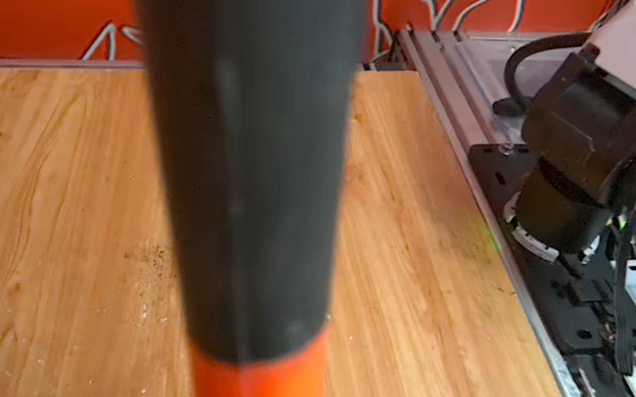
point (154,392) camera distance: 32.5 centimetres
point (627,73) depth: 34.0 centimetres
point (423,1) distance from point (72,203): 47.6 centimetres
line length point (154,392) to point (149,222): 13.2 centimetres
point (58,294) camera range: 35.8 centimetres
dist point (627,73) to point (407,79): 27.0 centimetres
